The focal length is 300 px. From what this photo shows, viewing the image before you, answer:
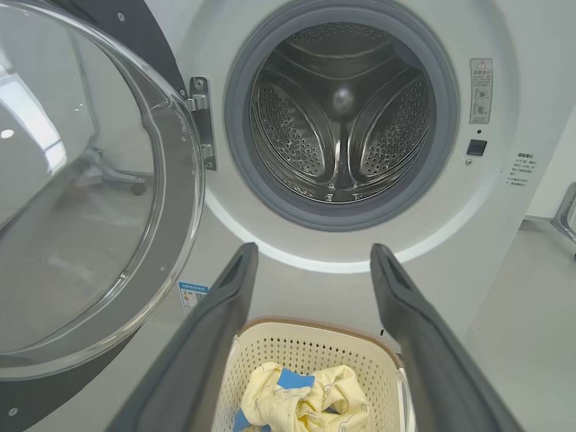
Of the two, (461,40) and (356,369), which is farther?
(356,369)

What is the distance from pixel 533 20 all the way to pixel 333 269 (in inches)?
16.97

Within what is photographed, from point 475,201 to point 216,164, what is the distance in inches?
15.46

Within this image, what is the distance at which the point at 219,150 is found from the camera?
459 millimetres

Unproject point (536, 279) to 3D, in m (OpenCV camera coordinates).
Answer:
(0.752, 0.194, 0.825)

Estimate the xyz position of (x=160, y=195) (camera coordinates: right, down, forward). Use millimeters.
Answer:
(-151, -25, 362)

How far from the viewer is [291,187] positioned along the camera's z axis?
1.636ft

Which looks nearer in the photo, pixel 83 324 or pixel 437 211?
pixel 83 324

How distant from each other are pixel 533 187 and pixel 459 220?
10.4cm

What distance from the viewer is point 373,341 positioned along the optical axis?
49.1cm

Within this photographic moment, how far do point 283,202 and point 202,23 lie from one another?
27.1cm

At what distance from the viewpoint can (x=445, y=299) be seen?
0.495 m

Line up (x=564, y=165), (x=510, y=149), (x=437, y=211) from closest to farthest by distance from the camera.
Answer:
1. (x=510, y=149)
2. (x=437, y=211)
3. (x=564, y=165)

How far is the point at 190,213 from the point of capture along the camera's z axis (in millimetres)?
333

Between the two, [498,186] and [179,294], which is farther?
[179,294]

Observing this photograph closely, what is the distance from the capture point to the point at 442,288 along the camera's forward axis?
0.483 metres

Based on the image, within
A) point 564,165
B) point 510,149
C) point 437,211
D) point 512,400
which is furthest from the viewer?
point 564,165

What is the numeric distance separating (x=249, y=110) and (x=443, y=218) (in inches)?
13.10

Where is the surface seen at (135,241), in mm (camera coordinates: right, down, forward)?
(-176, 30, 357)

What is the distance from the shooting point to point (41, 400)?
0.937 feet

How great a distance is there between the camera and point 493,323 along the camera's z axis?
2.243 ft

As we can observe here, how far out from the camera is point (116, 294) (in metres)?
0.326
